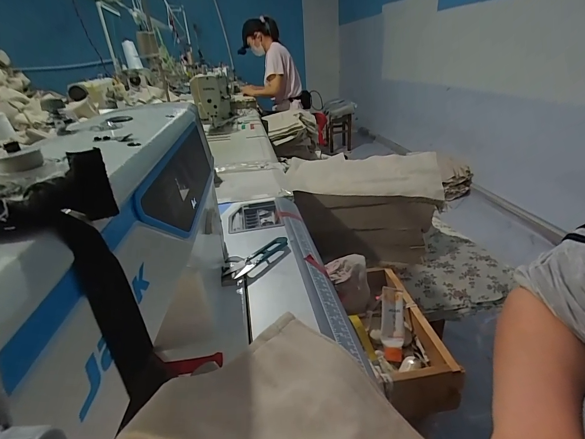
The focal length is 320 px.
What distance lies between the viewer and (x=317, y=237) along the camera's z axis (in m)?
0.953

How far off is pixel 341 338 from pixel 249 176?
579mm

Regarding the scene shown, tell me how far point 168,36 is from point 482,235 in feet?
7.498

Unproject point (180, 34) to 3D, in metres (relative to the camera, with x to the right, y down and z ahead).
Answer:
(-0.725, -1.201, 2.097)

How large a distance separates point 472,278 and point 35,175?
3.144 ft

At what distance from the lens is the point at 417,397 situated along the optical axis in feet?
1.872

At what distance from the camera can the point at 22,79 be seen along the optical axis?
1442mm

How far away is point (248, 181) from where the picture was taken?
2.759 ft

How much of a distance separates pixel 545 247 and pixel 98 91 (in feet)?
8.237

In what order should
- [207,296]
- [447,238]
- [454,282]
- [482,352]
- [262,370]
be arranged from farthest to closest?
1. [482,352]
2. [447,238]
3. [454,282]
4. [207,296]
5. [262,370]

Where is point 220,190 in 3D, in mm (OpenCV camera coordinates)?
(-163, -65, 731)

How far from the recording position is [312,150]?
2.031m

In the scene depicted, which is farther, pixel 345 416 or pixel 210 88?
pixel 210 88

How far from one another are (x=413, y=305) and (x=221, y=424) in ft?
1.811

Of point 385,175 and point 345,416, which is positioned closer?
point 345,416

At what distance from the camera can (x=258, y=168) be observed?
0.852m

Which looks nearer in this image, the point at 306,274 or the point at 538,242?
the point at 306,274

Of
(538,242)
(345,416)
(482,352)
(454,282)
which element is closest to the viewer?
(345,416)

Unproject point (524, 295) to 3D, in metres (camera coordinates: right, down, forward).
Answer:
(0.250, 0.082, 0.348)

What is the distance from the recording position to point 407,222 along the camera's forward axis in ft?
2.924

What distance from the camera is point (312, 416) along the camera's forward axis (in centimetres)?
25.8

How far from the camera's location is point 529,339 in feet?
0.974

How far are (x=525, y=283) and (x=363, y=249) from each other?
24.06 inches
